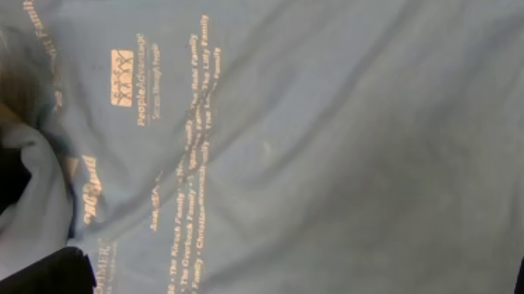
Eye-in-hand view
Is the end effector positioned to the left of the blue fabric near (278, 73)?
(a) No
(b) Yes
(a) No
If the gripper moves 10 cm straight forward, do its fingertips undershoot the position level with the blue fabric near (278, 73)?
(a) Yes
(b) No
(a) Yes
